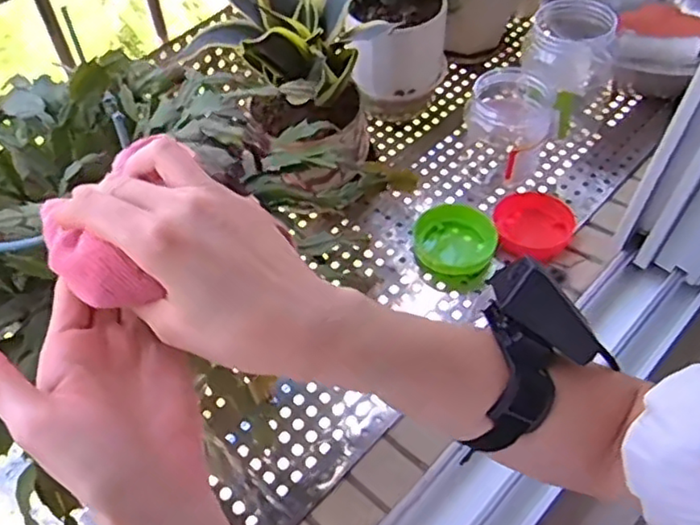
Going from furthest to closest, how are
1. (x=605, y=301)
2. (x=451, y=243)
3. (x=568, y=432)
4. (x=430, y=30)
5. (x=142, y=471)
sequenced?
(x=430, y=30), (x=451, y=243), (x=605, y=301), (x=568, y=432), (x=142, y=471)

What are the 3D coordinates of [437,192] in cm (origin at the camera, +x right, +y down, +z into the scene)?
(10.9, -8.6, 79.9)

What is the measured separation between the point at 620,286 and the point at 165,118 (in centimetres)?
48.2

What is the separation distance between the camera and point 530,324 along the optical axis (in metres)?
0.370

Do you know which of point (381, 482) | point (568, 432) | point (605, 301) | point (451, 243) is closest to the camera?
point (568, 432)

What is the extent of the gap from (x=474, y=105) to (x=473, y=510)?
0.421 m

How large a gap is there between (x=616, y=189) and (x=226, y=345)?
0.629 meters

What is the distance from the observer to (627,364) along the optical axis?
67.7cm

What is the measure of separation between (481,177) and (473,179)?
0.011 m

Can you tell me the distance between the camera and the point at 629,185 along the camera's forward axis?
793mm

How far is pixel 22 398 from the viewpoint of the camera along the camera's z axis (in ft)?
0.924

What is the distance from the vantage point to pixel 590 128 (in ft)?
2.833

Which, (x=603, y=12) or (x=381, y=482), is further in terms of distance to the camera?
(x=603, y=12)

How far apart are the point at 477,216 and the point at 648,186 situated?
0.597ft

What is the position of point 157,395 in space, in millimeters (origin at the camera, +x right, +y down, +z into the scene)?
(-98, 68, 326)

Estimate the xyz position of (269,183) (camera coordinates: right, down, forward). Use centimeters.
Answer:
(-6.6, -6.5, 52.4)

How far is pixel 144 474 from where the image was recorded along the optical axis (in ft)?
0.980

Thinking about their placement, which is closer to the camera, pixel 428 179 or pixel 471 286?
pixel 471 286

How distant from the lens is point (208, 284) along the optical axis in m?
0.295

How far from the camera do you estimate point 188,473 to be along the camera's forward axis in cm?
31.5

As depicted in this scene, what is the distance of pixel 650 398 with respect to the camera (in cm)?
35.7

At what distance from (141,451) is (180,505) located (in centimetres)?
3.2

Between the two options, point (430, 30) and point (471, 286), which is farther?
point (430, 30)
